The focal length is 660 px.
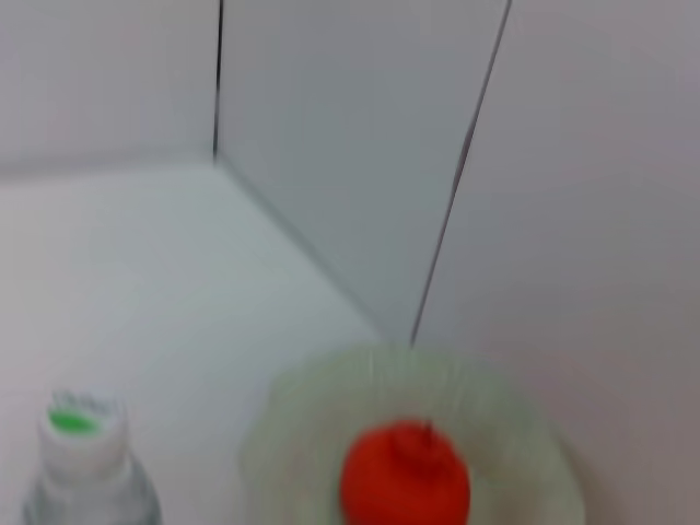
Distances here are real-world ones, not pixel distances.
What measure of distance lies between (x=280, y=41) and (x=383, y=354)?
1.104ft

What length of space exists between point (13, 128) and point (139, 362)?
0.315 metres

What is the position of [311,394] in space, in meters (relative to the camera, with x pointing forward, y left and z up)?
(0.479, 0.033, -0.094)

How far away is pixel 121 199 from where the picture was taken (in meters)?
0.764

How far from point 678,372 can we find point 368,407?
0.695ft

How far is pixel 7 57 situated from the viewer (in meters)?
0.655

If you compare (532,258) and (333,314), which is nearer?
(532,258)

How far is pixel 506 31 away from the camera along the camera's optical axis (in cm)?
43.0

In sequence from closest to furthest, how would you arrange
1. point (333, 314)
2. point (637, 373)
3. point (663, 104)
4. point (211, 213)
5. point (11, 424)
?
point (663, 104)
point (637, 373)
point (11, 424)
point (333, 314)
point (211, 213)

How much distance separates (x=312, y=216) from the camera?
680mm

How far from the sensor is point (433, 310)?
55.2cm

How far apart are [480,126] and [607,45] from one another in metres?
0.109

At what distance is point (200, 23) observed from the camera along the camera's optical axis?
738 millimetres

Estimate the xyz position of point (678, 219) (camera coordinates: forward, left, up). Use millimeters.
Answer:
(362, -174, 24)

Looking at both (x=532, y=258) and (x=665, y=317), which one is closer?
(x=665, y=317)

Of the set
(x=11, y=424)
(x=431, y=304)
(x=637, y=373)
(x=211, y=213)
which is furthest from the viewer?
(x=211, y=213)

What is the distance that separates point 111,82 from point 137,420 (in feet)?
1.295

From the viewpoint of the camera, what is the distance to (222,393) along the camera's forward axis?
1.778 feet

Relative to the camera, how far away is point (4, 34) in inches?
25.30

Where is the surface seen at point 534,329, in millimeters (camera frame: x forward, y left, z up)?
(465, -124, -46)

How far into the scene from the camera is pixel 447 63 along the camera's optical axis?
18.83 inches

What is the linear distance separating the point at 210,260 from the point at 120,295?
103mm
